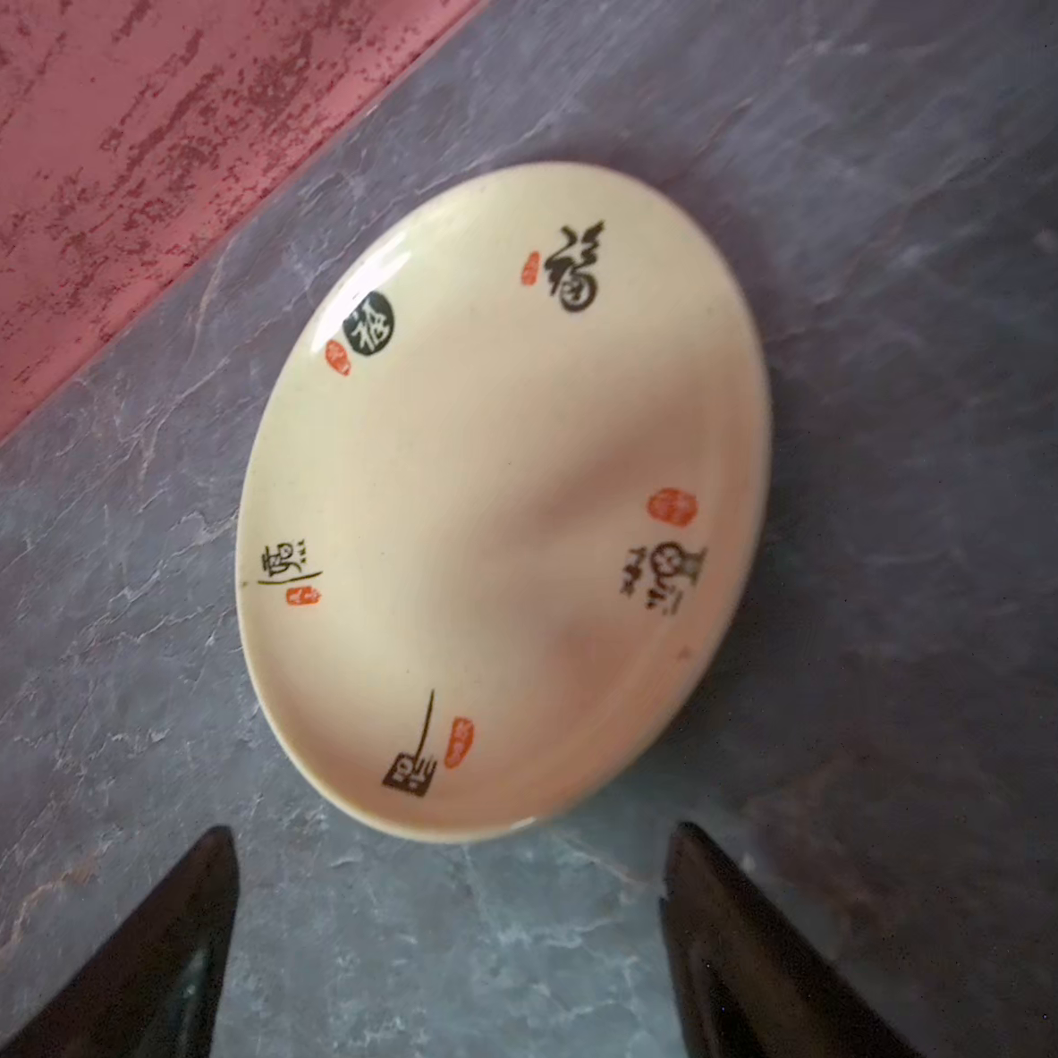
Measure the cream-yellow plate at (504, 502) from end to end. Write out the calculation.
True span ≈ 14.4 cm
Opposite edges: (392, 834), (613, 171)
Span in the image = √((613 - 392)² + (834 - 171)²) = 699 px
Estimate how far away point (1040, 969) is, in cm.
8.2
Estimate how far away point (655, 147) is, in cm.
14.9
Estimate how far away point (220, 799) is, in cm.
19.8
